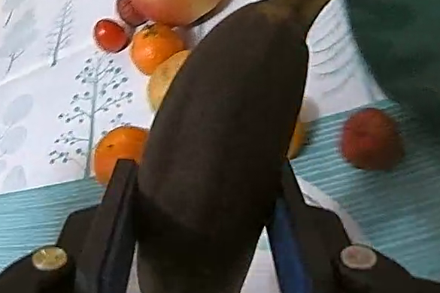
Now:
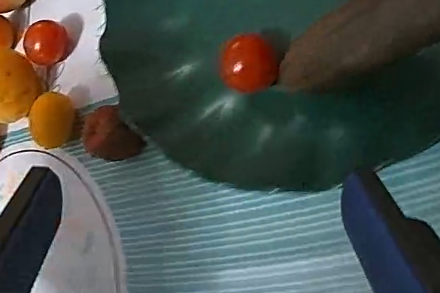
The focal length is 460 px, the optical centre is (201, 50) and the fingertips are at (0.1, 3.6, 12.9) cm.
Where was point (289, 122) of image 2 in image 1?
out of view
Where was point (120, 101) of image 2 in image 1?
[393, 105]
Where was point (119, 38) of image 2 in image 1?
[372, 44]
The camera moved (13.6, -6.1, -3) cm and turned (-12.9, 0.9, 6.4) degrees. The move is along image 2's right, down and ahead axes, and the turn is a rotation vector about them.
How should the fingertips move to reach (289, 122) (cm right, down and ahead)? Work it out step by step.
Same point in image 1: out of view, so can't triangulate
Estimated depth: about 20.6 cm
Right of the camera = (x - centre x) * depth / focal length = (289 - 201) * 20.6 / 460 = 3.9 cm
Down from the camera = (y - centre y) * depth / focal length = (122 - 50) * 20.6 / 460 = 3.2 cm
From the fingertips = (right, down, depth) - fingertips = (3.9, 3.2, 20.6) - (0.1, 3.6, 12.9) = (3.8, -0.4, 7.7) cm
Is that point where the fingertips would close? no
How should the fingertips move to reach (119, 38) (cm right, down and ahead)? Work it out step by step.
Same point in image 1: (372, 44)
Lens distortion: small
With the camera's turn undone = (372, 44) rotated by (12.9, -0.9, -6.4) degrees = (362, -81)
Disparity in x = 362 - 119 = 243 px
Pixels from centre = 362 - 201 = 161 px
Depth = (focal length * move right - pixels from centre * move ahead) / disparity = (460 * 13.6 - 161 * (-3)) / 243 = (6256 - (-483)) / 243 = 6739 / 243 = 27.7 cm
Right of the camera = (x - centre x) * depth / focal length = (119 - 201) * 27.7 / 460 = -4.9 cm
Down from the camera = (y - centre y) * depth / focal length = (38 - 50) * 27.7 / 460 = -0.7 cm
From the fingertips = (right, down, depth) - fingertips = (-4.9, -0.7, 27.7) - (0.1, 3.6, 12.9) = (-5.0, -4.3, 14.8) cm
Is that point where the fingertips would close? no
